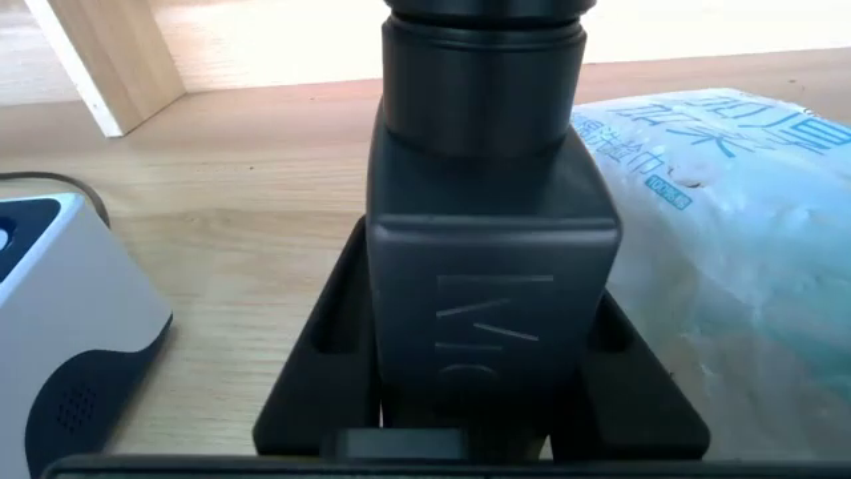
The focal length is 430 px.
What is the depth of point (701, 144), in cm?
12.0
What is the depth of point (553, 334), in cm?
7.0
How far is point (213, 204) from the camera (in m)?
0.264
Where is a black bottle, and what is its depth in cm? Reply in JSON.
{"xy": [495, 224], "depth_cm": 5.9}
